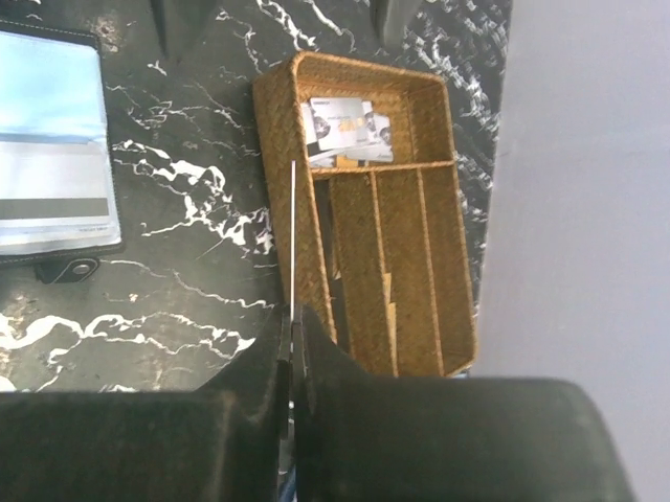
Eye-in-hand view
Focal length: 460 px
Question: How far back from the lens is the point at <132, 377>? Use centimetres.
Answer: The depth is 33.1 cm.

Question: How far does the camera sit from the point at <126, 77>? Use centimetres.
Answer: Roughly 33.4 cm.

Question: distance from camera to the point at <624, 438>? Use centimetres.
Answer: Looks like 56.5 cm.

Question: How big is the depth gap between the point at <626, 322> and the point at <287, 177>? Use centimetres.
Answer: Something like 20.0 cm.

Question: In this image, which is closer: the point at <477, 211> or the point at <142, 199>?
Answer: Should be the point at <142, 199>.

